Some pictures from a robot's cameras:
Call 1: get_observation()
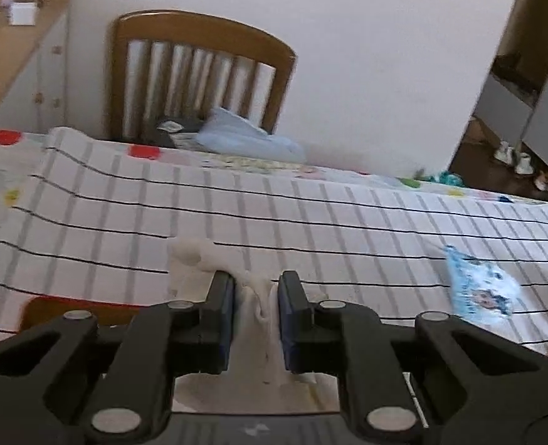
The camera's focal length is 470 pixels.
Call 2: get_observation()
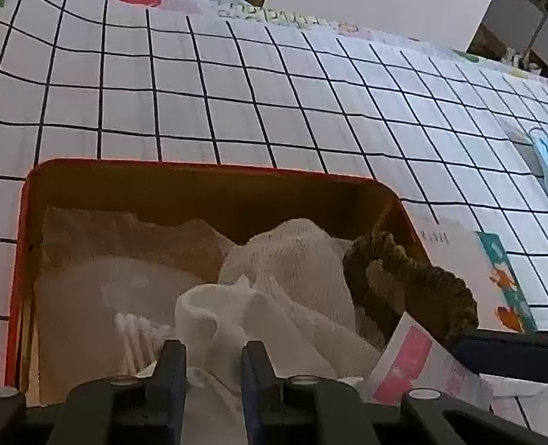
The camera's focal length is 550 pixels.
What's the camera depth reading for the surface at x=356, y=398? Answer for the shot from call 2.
0.094 m

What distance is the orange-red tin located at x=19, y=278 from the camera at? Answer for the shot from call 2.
0.184 m

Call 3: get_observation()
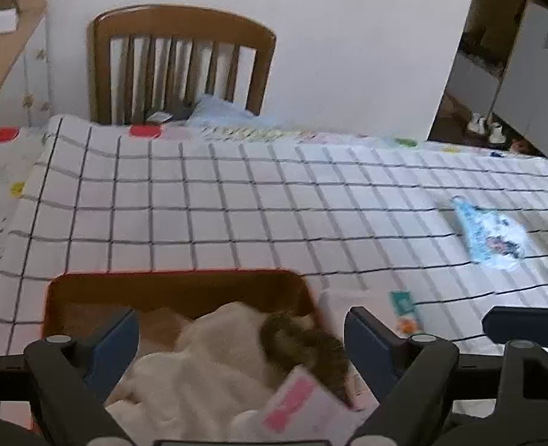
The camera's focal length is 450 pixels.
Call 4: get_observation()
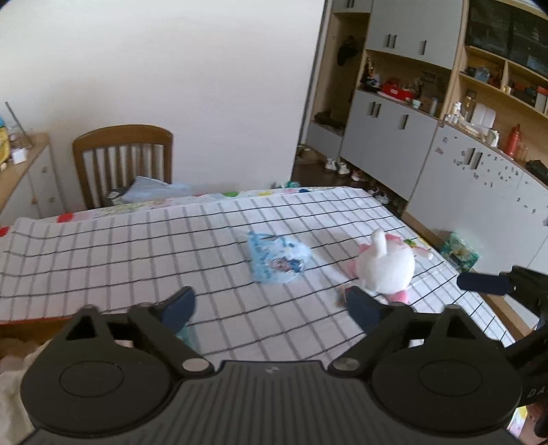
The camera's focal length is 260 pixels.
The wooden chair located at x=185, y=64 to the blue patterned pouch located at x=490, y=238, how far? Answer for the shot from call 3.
0.881 m

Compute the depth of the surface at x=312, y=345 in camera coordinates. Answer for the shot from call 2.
0.198 m

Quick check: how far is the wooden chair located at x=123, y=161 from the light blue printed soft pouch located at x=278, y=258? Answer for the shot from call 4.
0.901 m

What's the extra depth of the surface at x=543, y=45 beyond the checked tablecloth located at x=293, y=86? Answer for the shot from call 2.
2.058 m

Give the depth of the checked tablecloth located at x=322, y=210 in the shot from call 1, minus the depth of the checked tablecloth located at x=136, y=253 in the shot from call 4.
0.192 m

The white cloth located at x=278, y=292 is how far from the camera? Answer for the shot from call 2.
0.206 m

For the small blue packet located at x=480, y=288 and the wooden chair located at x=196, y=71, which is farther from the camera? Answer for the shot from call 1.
the wooden chair

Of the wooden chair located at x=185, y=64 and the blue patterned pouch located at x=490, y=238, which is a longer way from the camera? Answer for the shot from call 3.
the wooden chair

